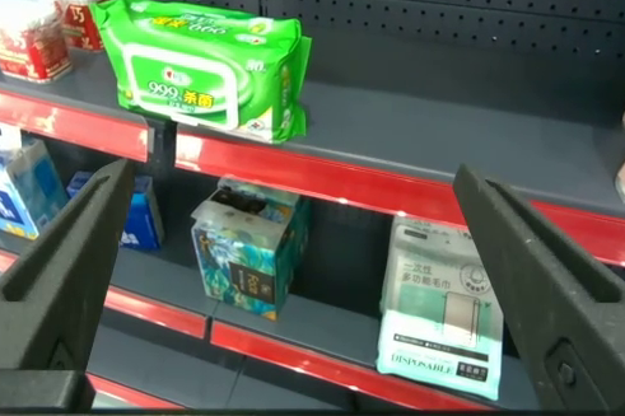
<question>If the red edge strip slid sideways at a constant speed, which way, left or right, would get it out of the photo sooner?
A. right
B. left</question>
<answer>B. left</answer>
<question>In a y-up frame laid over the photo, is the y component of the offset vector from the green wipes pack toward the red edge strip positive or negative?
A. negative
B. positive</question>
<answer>A. negative</answer>
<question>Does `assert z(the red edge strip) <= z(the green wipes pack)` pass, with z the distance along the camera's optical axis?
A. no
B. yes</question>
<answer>A. no</answer>
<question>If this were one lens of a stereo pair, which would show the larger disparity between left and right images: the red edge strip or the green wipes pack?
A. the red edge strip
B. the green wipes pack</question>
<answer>B. the green wipes pack</answer>
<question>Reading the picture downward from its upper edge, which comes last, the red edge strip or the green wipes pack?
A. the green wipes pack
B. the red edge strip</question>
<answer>B. the red edge strip</answer>
